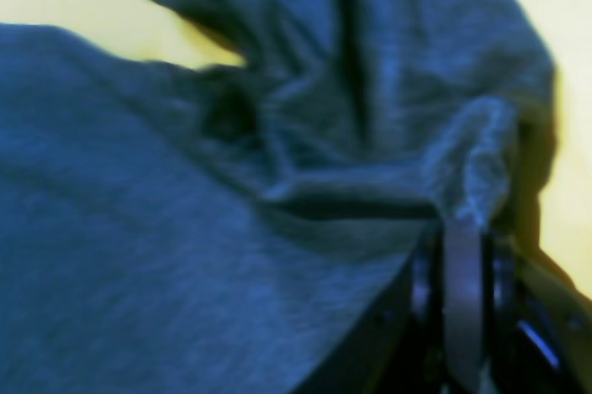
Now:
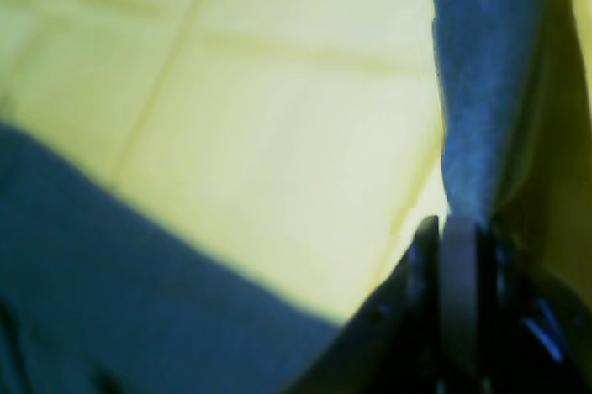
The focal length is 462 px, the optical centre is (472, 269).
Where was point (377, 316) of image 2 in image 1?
on the gripper
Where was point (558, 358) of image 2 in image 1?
on the gripper
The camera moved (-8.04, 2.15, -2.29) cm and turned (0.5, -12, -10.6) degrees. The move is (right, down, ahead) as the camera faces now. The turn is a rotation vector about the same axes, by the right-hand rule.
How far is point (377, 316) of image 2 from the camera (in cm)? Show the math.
In image 1: it moves with the camera, so can't triangulate
Depth ≈ 8.6 cm
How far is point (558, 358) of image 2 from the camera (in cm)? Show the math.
In image 1: it moves with the camera, so can't triangulate
Depth ≈ 7.7 cm
